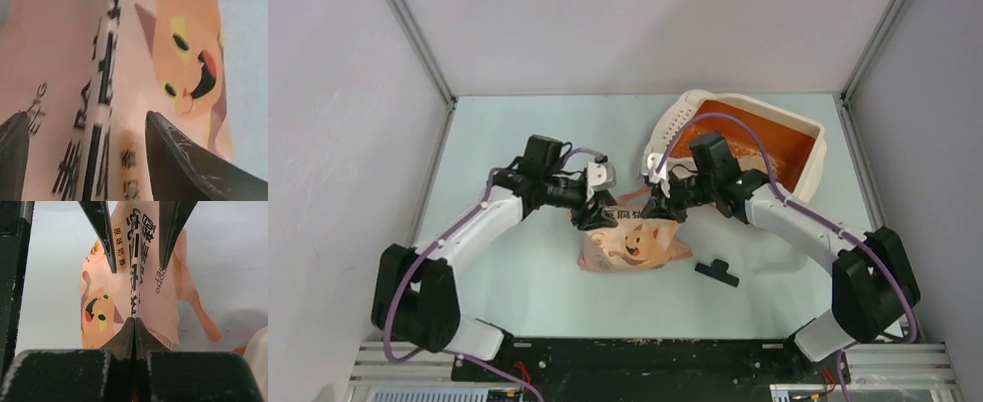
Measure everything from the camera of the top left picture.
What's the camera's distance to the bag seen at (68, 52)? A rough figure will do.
17 cm

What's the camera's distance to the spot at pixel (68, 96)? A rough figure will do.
16 cm

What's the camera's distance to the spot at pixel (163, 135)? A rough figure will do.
12 cm

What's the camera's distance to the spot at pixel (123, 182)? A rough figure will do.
16 cm

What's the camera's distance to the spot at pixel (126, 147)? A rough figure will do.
16 cm

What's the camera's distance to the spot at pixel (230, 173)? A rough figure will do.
9 cm

